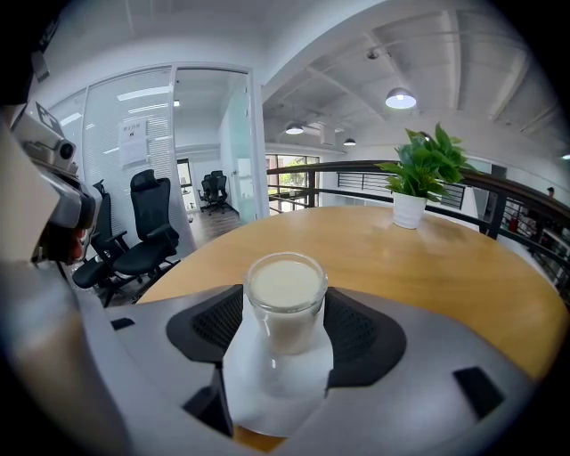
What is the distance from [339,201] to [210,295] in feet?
23.84

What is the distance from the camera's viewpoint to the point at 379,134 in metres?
4.42

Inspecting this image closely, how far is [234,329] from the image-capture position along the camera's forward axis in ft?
0.24

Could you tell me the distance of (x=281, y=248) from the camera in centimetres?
28.1

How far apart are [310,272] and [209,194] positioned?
420.3cm

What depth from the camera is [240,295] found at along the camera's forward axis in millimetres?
84

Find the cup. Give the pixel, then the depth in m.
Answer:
[286, 302], 0.075 m

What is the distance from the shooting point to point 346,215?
456 millimetres

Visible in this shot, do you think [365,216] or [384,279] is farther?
[365,216]

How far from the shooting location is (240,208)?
2.57 m

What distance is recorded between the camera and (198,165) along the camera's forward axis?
3.76m

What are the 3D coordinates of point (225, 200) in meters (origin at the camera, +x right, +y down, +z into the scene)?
(-1.805, -0.733, 4.088)

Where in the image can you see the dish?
[275,392]

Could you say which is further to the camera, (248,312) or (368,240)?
(368,240)

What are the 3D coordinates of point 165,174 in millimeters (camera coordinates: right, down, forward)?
(-1239, -526, 1110)

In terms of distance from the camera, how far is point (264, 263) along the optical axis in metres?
0.10

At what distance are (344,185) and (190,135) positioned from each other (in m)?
6.90

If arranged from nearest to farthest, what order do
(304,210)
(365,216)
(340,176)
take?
(365,216) < (304,210) < (340,176)

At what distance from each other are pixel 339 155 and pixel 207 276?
7.63 m
